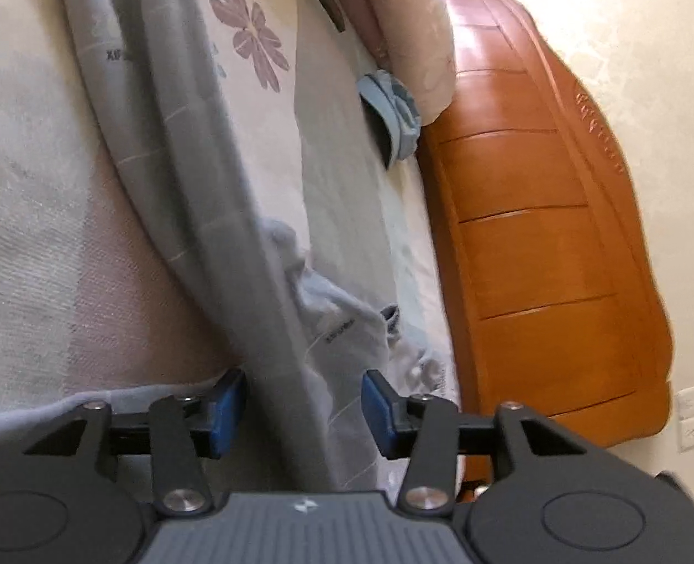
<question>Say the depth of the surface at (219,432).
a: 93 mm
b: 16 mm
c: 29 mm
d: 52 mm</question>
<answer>a: 93 mm</answer>
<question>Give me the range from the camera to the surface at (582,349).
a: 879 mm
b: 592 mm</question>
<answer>a: 879 mm</answer>
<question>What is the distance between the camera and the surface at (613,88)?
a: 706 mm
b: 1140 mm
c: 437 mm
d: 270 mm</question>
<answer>b: 1140 mm</answer>
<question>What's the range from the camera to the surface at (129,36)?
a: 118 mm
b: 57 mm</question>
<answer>a: 118 mm</answer>
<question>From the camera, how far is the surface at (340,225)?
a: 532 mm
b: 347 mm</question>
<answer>b: 347 mm</answer>
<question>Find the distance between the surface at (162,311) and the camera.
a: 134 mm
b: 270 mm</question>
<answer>a: 134 mm</answer>
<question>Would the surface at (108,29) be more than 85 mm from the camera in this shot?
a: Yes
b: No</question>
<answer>a: Yes</answer>
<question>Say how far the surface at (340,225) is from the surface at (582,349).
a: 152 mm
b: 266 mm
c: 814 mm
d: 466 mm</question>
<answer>c: 814 mm</answer>
